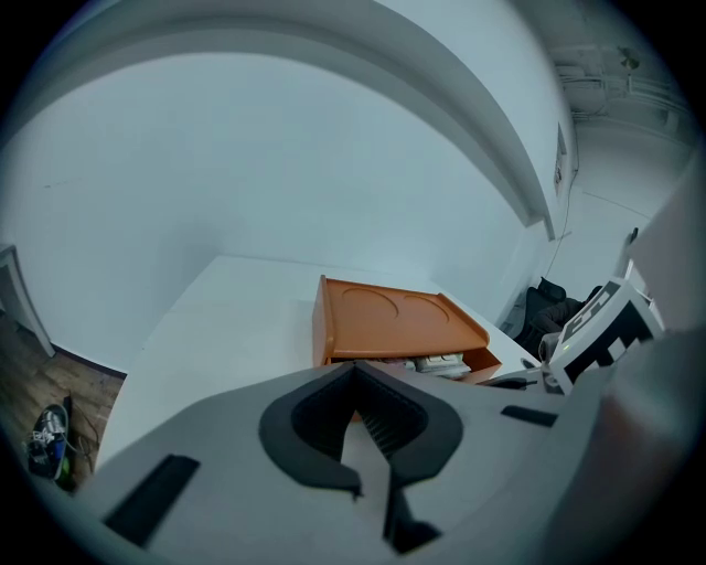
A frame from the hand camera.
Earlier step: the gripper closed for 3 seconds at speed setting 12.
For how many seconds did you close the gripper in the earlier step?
3 seconds

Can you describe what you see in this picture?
A dark-jawed gripper points at a white table against a plain white wall, with an orange-brown container on the table, a black-and-white patterned marker to the right and a shoe on the wooden floor to the left.

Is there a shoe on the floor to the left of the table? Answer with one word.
Yes

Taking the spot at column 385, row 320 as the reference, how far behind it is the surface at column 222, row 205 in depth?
~5.3 inches

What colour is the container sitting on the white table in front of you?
It is orange-brown.

